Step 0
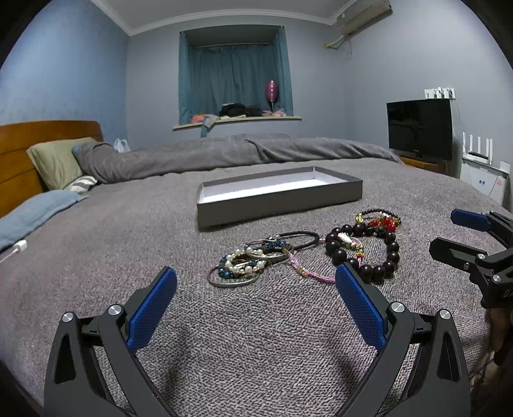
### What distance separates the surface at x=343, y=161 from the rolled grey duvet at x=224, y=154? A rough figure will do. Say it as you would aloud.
fifty-three centimetres

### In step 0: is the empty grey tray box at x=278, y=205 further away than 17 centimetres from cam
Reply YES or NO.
YES

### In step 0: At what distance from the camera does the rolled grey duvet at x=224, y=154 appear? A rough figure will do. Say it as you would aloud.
eighty-six centimetres

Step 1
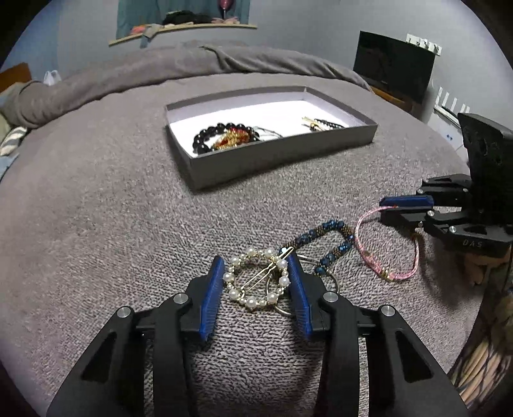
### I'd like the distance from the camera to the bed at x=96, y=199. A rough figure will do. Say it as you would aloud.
sixteen centimetres

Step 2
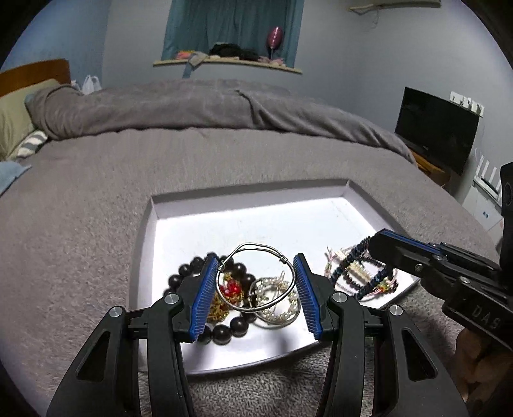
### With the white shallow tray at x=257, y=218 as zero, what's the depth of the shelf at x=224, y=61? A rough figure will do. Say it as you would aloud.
one hundred thirty-four centimetres

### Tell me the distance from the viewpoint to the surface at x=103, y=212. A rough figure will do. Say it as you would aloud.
twenty-two centimetres

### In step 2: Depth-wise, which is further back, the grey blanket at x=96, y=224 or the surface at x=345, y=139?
the surface at x=345, y=139

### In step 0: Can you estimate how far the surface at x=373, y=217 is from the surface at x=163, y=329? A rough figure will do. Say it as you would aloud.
twenty-nine centimetres

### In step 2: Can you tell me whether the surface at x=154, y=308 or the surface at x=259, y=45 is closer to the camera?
the surface at x=154, y=308

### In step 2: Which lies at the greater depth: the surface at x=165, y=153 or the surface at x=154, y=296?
the surface at x=165, y=153

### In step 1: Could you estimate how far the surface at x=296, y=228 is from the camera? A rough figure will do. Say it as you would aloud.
fifteen centimetres

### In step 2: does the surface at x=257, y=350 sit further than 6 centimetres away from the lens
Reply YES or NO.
YES

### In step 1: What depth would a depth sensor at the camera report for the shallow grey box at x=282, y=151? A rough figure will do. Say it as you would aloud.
nineteen centimetres

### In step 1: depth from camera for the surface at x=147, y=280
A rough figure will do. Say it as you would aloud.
eleven centimetres

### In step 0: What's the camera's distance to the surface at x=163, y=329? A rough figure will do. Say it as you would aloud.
eleven centimetres

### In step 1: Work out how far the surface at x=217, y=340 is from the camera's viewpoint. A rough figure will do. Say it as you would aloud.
nine centimetres

